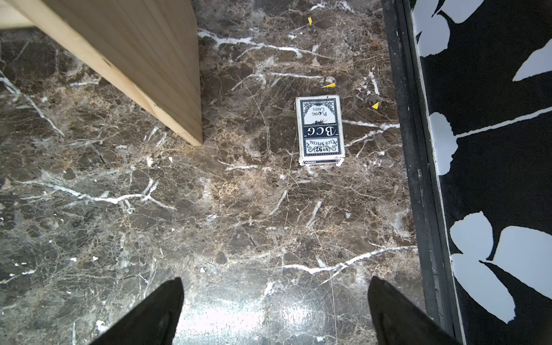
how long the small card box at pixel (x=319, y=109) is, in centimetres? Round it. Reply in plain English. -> close to 9 cm
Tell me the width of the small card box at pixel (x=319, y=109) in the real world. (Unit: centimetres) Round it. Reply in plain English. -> Approximately 7 cm.
